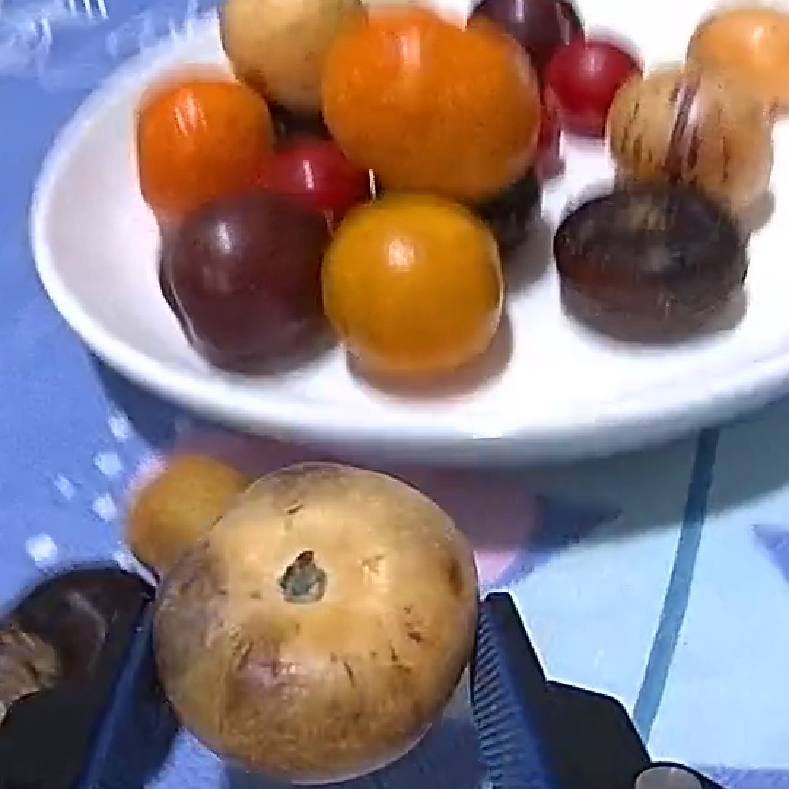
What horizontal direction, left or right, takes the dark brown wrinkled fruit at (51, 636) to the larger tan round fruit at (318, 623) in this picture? right
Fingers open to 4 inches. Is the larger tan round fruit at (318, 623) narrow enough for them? yes
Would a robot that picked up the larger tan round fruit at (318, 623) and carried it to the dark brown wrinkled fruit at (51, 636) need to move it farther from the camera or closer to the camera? farther
